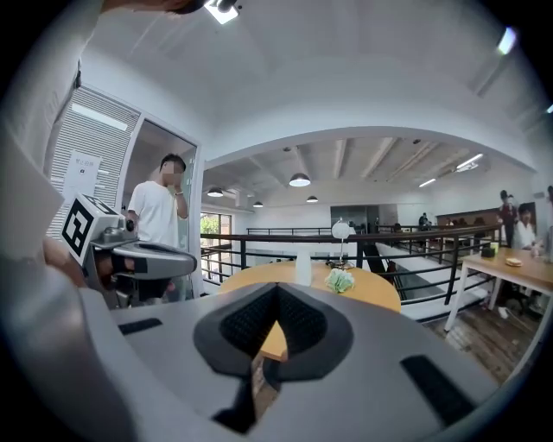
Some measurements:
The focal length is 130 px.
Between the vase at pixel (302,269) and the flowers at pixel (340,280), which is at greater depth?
vase

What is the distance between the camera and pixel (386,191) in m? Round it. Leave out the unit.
5.2

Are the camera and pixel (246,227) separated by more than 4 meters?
yep

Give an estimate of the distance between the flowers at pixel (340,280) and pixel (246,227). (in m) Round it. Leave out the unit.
7.3

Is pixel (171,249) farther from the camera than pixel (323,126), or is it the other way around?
pixel (323,126)

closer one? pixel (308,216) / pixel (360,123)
pixel (360,123)

